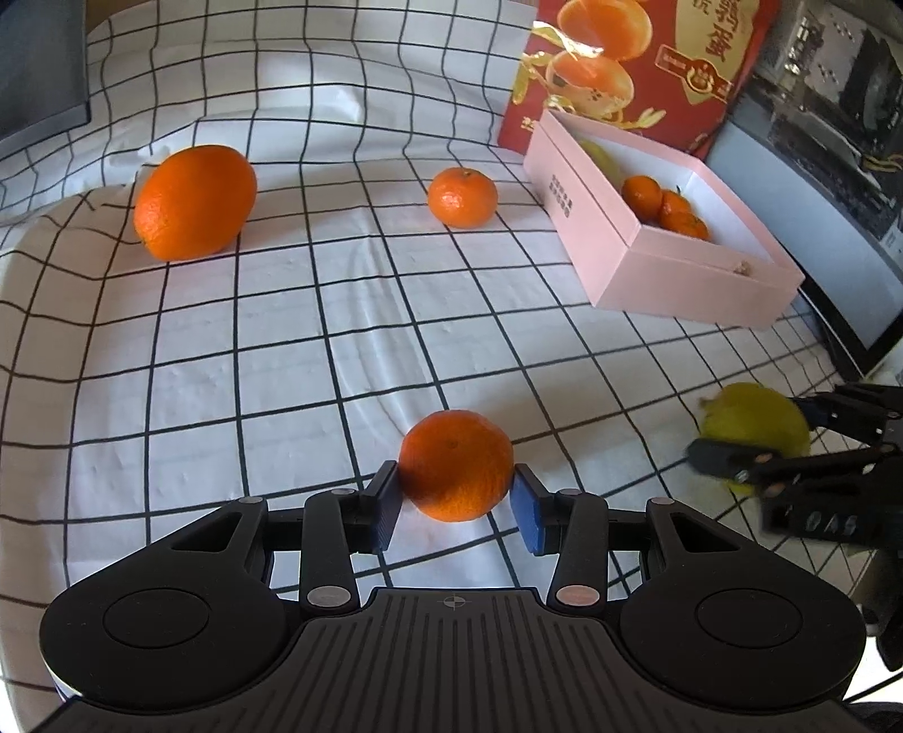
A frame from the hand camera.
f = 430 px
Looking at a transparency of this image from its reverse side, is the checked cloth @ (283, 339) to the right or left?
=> right
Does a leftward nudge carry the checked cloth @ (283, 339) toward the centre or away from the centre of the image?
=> away from the centre
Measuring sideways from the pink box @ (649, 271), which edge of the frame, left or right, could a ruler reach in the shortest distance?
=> right
